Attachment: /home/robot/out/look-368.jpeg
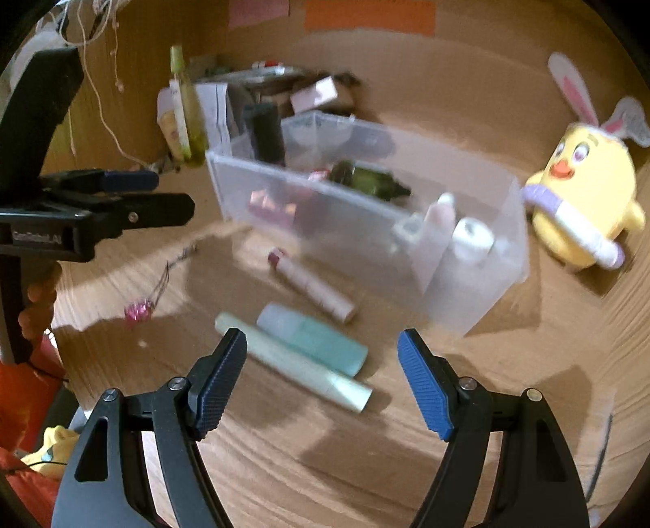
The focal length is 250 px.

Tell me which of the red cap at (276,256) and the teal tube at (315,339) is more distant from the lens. The red cap.
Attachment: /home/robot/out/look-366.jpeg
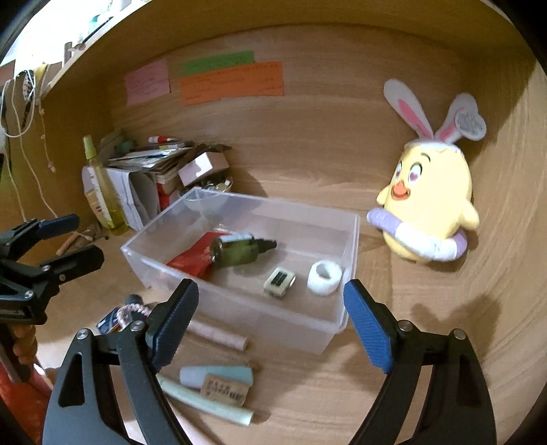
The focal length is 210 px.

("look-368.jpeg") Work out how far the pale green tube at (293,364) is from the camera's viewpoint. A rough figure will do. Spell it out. One hundred thirty-four millimetres.
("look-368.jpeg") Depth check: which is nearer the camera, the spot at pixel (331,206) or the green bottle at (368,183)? The spot at pixel (331,206).
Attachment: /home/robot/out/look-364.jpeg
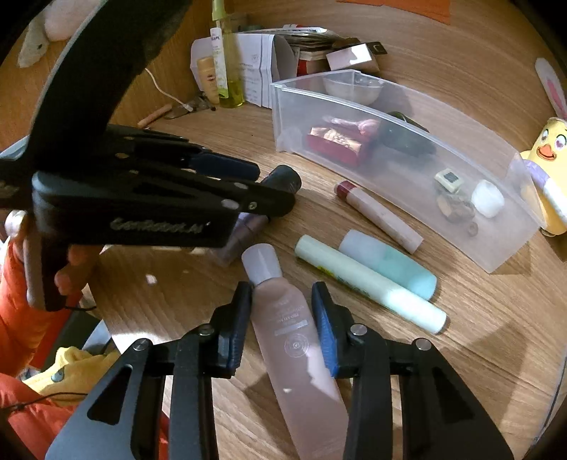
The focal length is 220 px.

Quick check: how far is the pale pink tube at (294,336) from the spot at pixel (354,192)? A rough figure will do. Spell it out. One hundred nineteen millimetres.
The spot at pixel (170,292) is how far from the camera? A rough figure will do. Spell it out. One hundred thirty-one millimetres.
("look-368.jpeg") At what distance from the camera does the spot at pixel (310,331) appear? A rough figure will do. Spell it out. One hundred forty-eight millimetres.
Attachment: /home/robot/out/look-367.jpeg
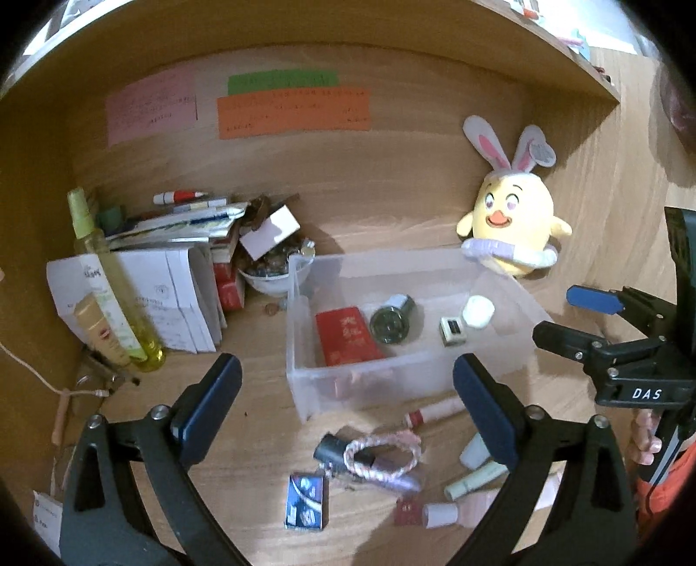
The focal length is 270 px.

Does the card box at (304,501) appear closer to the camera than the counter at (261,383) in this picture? Yes.
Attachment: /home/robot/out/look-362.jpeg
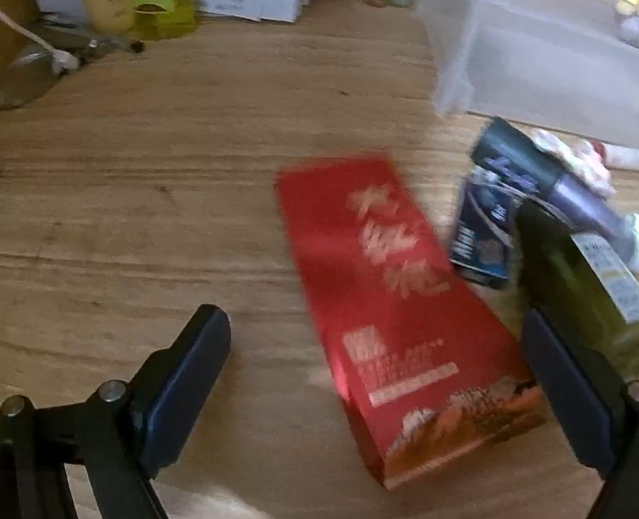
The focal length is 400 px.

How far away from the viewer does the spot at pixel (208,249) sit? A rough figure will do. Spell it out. One hundred fifty-two millimetres.
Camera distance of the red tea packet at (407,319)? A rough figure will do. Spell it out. One hundred twenty-six millimetres.
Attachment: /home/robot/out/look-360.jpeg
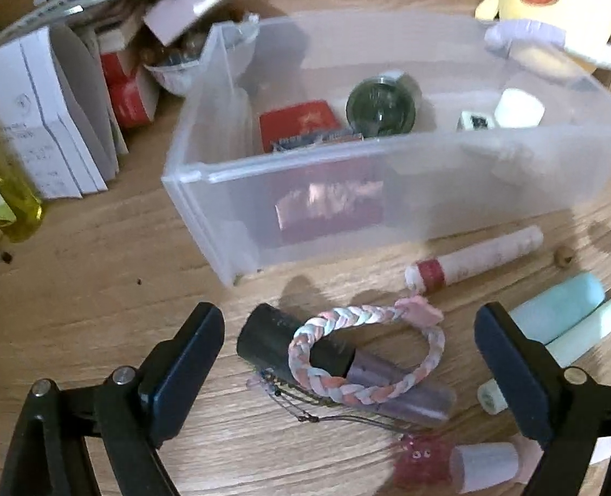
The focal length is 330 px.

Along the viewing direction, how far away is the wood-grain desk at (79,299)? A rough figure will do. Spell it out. One hundred sixty-nine millimetres.
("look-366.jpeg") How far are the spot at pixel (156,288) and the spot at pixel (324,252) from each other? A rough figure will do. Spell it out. Two hundred forty-eight millimetres.
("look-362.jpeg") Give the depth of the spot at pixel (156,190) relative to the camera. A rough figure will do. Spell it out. One hundred sixty-five millimetres.
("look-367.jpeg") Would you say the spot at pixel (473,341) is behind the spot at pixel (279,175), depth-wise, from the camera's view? No.
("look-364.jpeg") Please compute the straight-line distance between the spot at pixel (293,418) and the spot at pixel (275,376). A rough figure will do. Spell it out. Twenty-two millimetres.
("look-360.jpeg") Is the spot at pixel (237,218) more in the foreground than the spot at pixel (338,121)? Yes.
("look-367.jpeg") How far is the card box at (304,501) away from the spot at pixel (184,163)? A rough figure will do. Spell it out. Four hundred five millimetres.
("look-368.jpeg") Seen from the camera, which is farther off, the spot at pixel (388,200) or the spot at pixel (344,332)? The spot at pixel (388,200).
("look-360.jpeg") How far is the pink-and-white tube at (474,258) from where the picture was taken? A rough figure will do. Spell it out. One hundred forty-seven millimetres.
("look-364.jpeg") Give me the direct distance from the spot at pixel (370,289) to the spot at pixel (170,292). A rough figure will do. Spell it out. One hundred twenty-seven millimetres.
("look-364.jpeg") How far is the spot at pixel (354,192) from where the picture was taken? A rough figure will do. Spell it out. One hundred sixty-three millimetres.
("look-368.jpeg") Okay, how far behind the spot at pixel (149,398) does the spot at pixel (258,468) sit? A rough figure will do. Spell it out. Thirty-eight millimetres.
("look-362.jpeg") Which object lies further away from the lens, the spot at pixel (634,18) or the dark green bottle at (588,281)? The spot at pixel (634,18).
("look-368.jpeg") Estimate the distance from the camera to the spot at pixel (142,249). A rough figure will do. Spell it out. Two hundred twenty-three millimetres.
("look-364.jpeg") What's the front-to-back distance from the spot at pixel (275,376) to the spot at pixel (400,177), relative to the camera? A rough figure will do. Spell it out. Sixty-three millimetres.
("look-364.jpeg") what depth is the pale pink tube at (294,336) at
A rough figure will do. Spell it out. Ninety-one millimetres.
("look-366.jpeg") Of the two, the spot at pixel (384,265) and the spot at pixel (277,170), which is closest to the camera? The spot at pixel (384,265).
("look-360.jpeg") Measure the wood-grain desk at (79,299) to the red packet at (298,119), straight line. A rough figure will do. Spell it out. One hundred ninety-two millimetres.
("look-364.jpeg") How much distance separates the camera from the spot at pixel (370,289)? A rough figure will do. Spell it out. One hundred fifteen millimetres.
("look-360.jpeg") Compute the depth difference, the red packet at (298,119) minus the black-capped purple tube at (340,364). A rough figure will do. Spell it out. One hundred nine millimetres.
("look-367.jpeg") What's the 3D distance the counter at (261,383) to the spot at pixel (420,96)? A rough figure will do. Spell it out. Four hundred thirty-nine millimetres.
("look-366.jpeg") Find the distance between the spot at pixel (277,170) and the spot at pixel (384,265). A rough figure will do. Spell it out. Two hundred fifty-three millimetres.
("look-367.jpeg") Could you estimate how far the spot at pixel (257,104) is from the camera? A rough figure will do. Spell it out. Two hundred eighty millimetres.
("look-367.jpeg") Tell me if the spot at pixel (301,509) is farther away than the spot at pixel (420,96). No.
